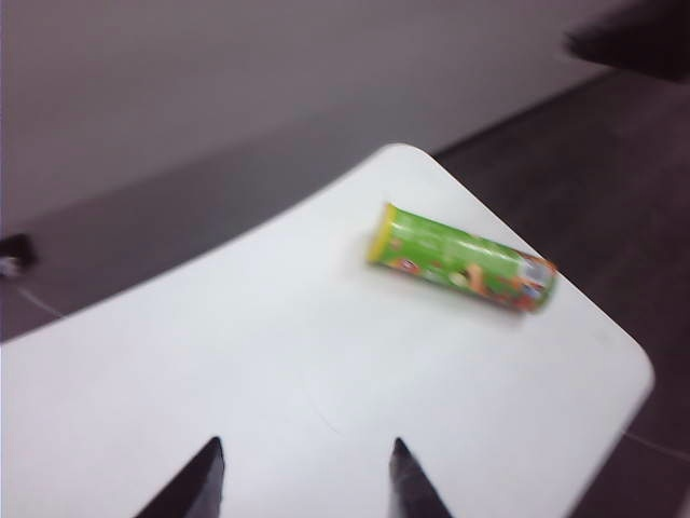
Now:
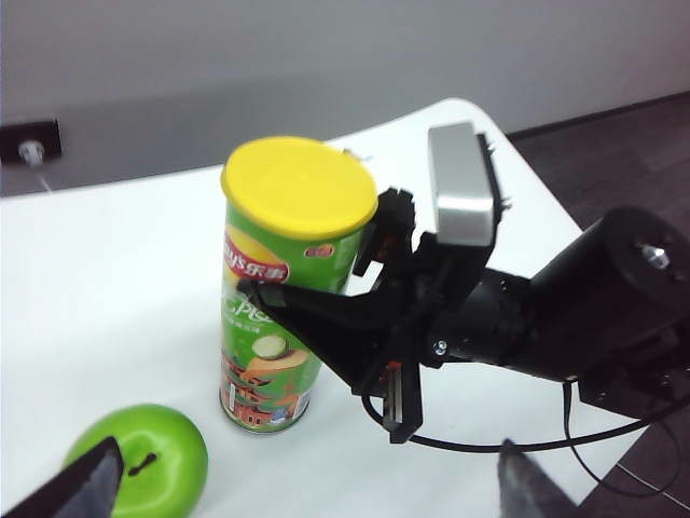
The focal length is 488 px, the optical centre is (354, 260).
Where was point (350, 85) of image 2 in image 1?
[303, 132]
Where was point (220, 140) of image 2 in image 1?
[188, 211]
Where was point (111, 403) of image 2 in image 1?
out of view
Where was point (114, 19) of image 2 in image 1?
[59, 135]
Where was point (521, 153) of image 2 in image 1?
[488, 150]
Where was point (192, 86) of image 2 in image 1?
[148, 172]
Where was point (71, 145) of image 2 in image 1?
[45, 250]
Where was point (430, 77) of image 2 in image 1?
[379, 105]
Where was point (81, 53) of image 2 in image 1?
[34, 171]
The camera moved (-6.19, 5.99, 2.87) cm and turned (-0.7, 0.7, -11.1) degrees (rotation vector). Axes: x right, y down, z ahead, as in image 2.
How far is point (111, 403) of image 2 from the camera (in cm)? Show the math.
Same point in image 1: out of view, so can't triangulate
Depth by eye ≈ 34.2 cm
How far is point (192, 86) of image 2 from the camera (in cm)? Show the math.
Same point in image 1: (148, 172)
Lens distortion: small
Without the rotation = (148, 172) rotated by (0.7, -0.7, 11.1) degrees = (162, 126)
Disparity in y = 126 - 86 = 40 px
Pixels from centre = 126 - 260 = -134 px
Depth = (focal length * move down - pixels from centre * move ahead) / disparity = (488 * 5.99 - (-134) * 2.87) / 40 = (2923.12 - (-384.58)) / 40 = 3307.7 / 40 = 82.7 cm
